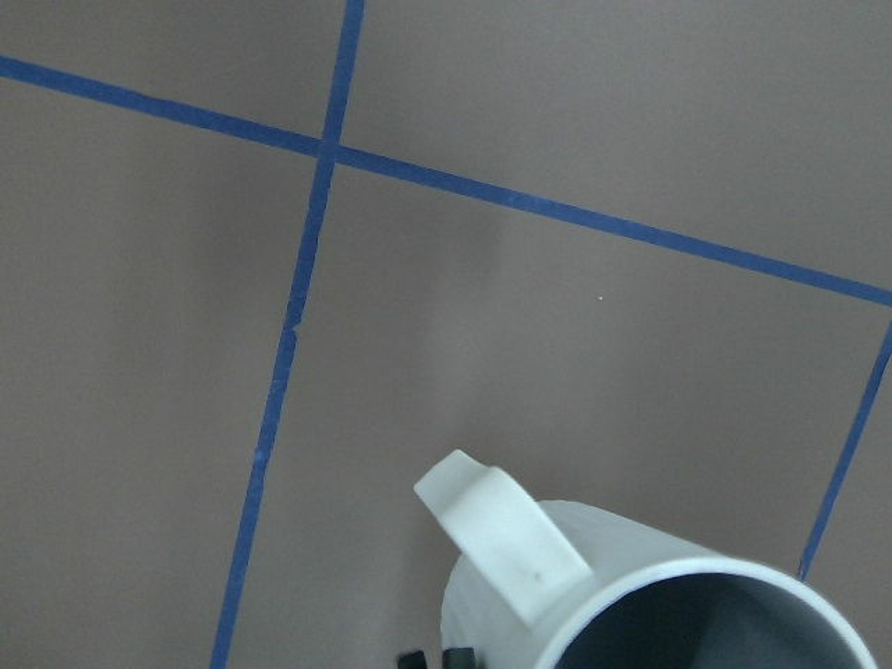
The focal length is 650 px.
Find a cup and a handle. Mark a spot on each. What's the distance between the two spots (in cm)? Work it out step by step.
Cup: at (562, 584), depth ≈ 15.9 cm
Handle: at (488, 514), depth ≈ 16.2 cm
Difference in the image plane ≈ 2.5 cm
Depth difference = 16.2 - 15.9 = 0.3 cm
Distance = √(difference in the image plane² + depth difference²) = √(2.5² + 0.3²) = 2.5 cm
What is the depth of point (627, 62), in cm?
37.4
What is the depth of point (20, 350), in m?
0.358
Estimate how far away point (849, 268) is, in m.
0.424
